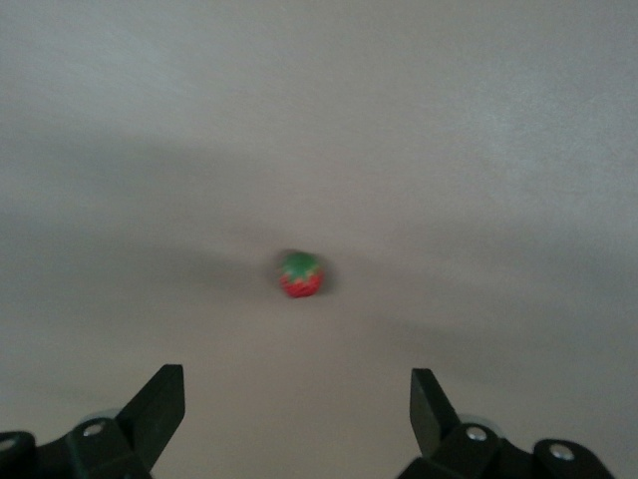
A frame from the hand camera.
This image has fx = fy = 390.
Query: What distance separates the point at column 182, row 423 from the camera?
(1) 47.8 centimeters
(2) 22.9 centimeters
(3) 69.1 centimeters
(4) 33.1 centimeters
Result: (4)
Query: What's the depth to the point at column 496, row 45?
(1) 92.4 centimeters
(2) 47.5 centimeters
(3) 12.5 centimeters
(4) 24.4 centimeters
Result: (4)
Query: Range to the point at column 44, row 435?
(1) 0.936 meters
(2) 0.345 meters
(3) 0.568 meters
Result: (2)
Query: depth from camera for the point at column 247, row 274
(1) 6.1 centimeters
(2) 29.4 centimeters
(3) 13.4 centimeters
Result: (2)
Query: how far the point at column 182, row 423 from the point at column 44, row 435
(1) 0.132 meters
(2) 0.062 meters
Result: (1)
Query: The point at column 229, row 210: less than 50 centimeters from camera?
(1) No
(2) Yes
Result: (2)
